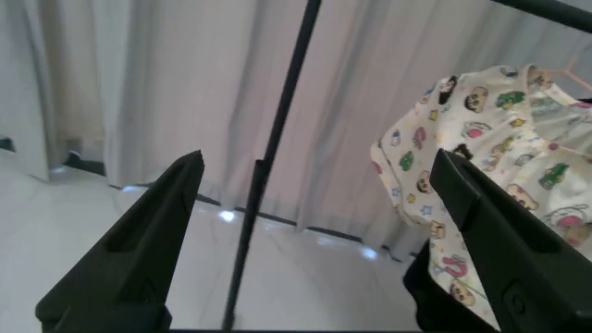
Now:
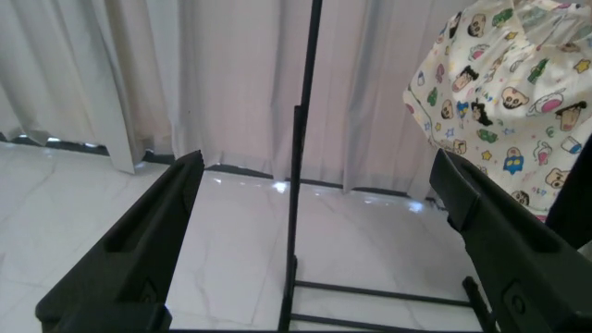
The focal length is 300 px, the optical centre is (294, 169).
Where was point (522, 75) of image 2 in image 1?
[531, 174]
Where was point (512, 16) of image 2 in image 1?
[523, 101]
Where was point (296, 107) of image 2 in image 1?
[256, 163]
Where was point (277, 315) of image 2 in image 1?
out of view
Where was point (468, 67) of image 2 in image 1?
[463, 146]
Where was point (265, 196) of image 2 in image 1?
[209, 226]
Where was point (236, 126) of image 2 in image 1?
[185, 141]
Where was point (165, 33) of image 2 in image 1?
[111, 22]
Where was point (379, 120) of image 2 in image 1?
[344, 160]
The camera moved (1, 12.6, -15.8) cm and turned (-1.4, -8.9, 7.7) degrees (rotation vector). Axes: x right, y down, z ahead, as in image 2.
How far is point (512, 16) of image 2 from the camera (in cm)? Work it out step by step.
Same point in image 1: (523, 101)
Lens distortion: small
Corrected for the turn = (523, 101) rotated by (1.4, 8.9, -7.7) degrees = (595, 44)
Shift in x = 595 - 512 = 83 px
Pixels from centre = 595 - 294 = 301 px
Depth = (focal length * move right - pixels from centre * move ahead) / shift = (300 * 1 - 301 * (-15.8)) / 83 = (300 - (-4755.8)) / 83 = 5055.8 / 83 = 60.9 cm
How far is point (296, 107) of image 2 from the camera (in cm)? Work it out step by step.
Same point in image 1: (256, 163)
Lens distortion: small
Corrected for the turn = (256, 163) rotated by (1.4, 8.9, -7.7) degrees = (302, 158)
Shift in y = 158 - 107 = 51 px
Pixels from centre = 158 - 169 = -11 px
Depth = (focal length * move down - pixels from centre * move ahead) / shift = (300 * 12.6 - (-11) * (-15.8)) / 51 = (3780 - 173.8) / 51 = 3606.2 / 51 = 70.7 cm
